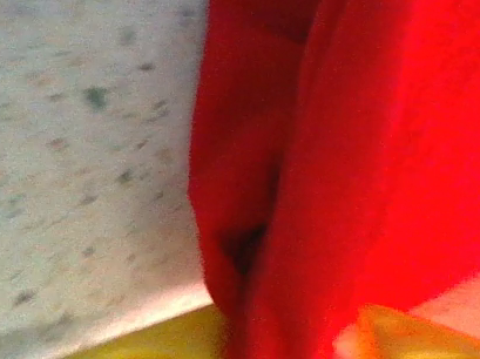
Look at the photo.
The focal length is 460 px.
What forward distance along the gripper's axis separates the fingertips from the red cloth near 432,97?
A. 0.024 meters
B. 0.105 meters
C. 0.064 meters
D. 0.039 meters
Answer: A. 0.024 meters
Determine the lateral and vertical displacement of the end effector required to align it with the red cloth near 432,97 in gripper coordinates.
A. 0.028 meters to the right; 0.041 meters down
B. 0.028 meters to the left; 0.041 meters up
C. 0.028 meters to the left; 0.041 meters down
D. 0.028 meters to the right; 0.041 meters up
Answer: D. 0.028 meters to the right; 0.041 meters up
